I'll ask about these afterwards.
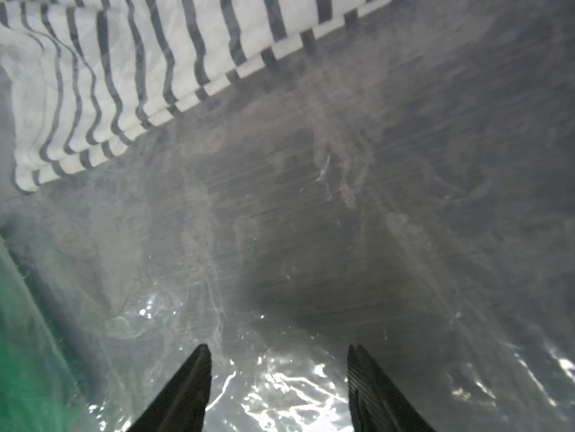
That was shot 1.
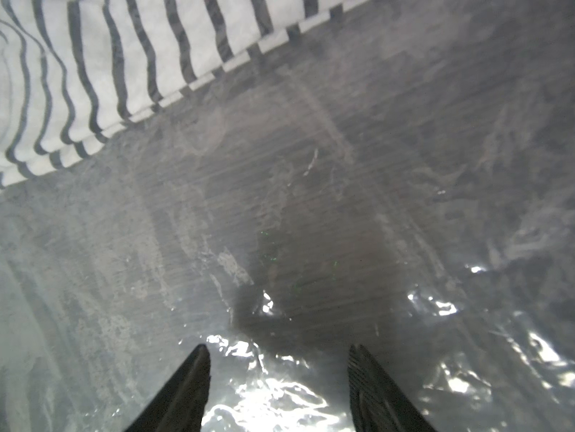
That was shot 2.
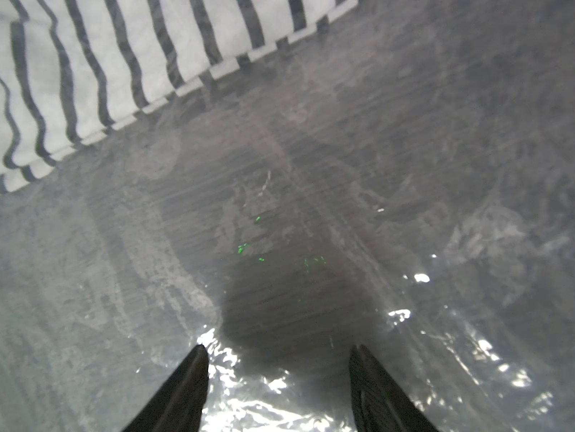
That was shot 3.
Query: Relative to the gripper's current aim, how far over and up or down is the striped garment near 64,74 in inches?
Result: 4.4 in left, then 3.7 in up.
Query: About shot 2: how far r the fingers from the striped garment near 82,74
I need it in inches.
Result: About 6.6 in.
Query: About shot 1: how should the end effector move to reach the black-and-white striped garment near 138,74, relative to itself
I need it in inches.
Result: 3.2 in left, then 3.7 in up, then 3.4 in forward.
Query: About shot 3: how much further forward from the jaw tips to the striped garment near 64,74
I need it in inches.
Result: About 2.9 in.
